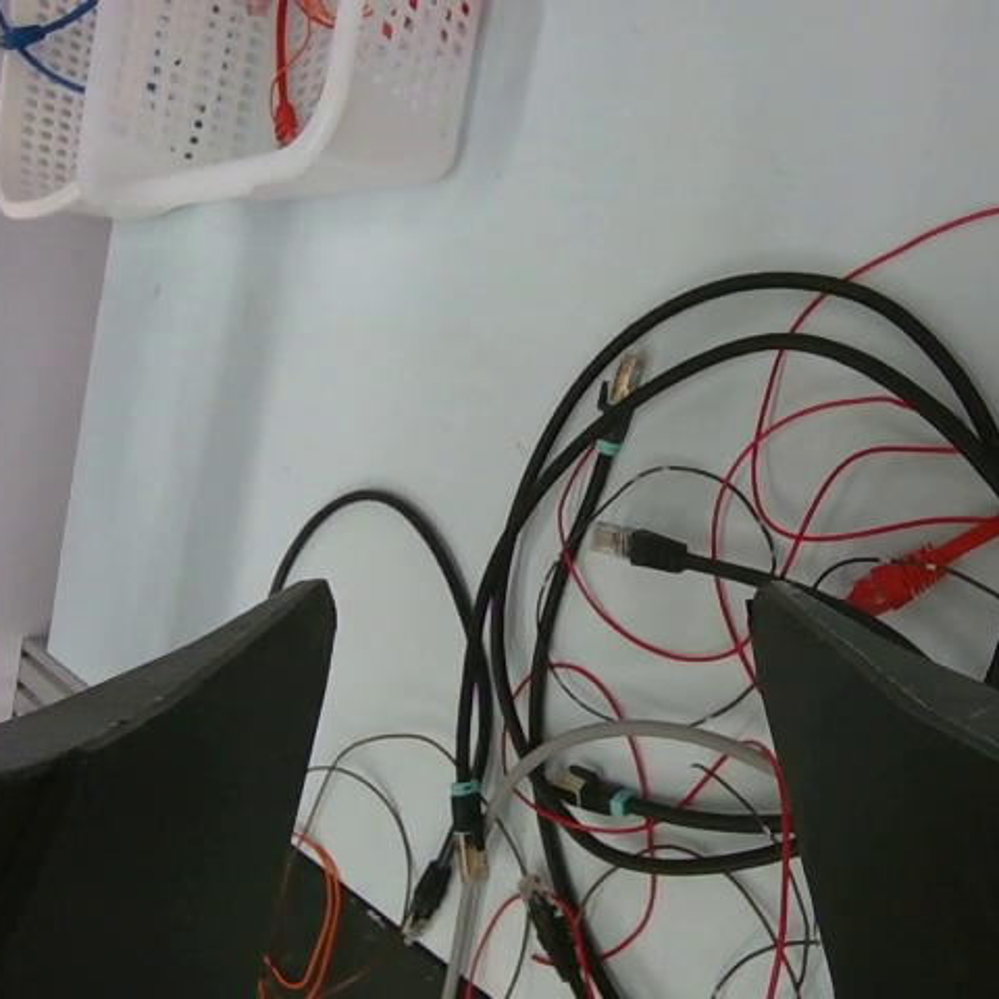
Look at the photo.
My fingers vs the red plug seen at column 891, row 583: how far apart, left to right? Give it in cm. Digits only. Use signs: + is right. 11.5
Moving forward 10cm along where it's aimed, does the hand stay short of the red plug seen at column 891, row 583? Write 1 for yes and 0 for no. 0
